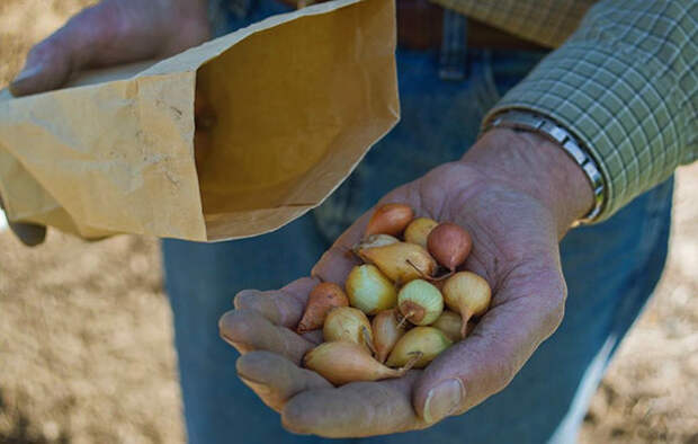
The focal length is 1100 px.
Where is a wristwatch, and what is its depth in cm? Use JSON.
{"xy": [564, 143], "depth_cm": 56.2}
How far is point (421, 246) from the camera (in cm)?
56.8
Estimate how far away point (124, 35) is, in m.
0.663
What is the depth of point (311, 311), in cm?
51.7
